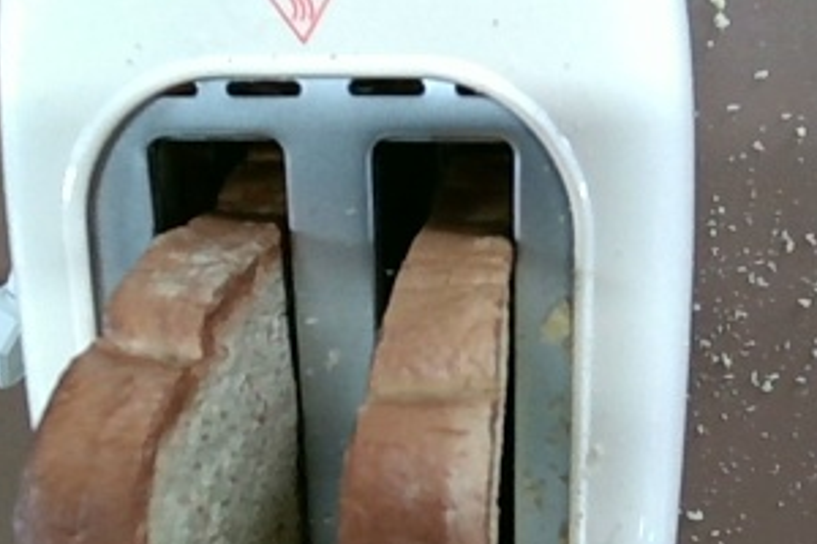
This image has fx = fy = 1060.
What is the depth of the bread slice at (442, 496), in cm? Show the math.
Physical span: about 2.0 cm
Opposite edges: (343, 491), (498, 499)
Apparent span = sqrt((498 - 343)^2 + (499 - 491)^2) = 155 px
Depth = focal length * physical span / apparent span = 1060 * 2.0 / 155 = 13.7 cm
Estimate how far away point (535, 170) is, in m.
0.18
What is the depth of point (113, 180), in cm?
19.3
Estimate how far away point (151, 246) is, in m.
0.18
